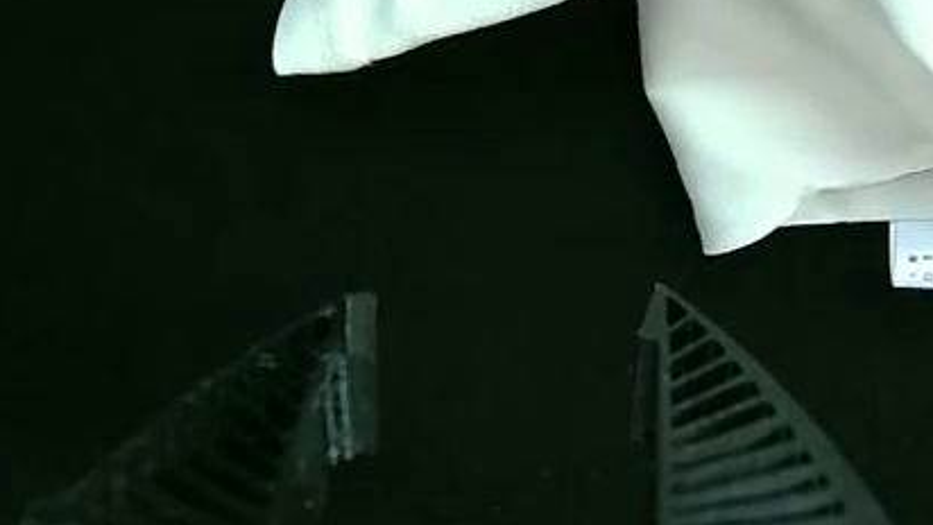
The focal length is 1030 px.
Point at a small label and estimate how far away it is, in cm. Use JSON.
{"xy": [922, 256], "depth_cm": 24.7}
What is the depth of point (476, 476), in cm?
26.5
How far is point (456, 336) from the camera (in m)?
0.253
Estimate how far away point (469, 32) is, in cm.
22.9
